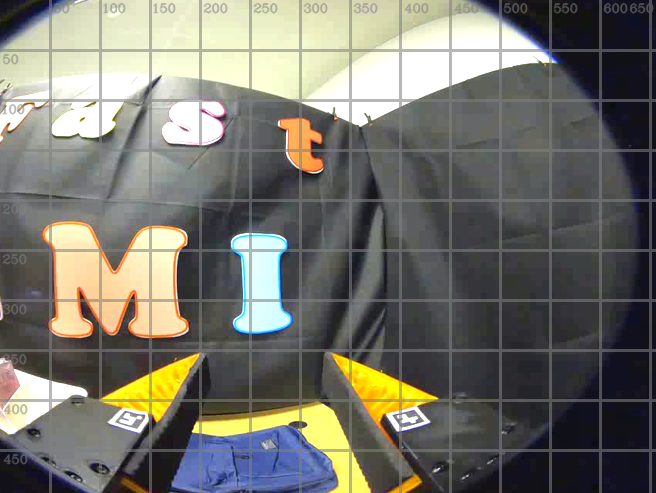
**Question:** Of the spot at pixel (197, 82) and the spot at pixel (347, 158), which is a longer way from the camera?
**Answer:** The spot at pixel (347, 158).

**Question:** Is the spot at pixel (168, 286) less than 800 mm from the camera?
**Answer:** Yes.

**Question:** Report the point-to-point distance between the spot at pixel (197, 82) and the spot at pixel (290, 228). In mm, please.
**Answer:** 763 mm.

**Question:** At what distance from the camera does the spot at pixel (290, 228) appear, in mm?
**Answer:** 799 mm.

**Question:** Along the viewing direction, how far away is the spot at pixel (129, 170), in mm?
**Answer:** 507 mm.

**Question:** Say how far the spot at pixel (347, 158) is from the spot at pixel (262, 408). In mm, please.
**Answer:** 1129 mm.

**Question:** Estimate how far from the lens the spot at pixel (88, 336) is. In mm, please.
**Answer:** 351 mm.

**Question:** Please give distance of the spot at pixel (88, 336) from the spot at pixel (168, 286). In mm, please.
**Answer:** 265 mm.

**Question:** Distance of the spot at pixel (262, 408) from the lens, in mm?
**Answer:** 604 mm.

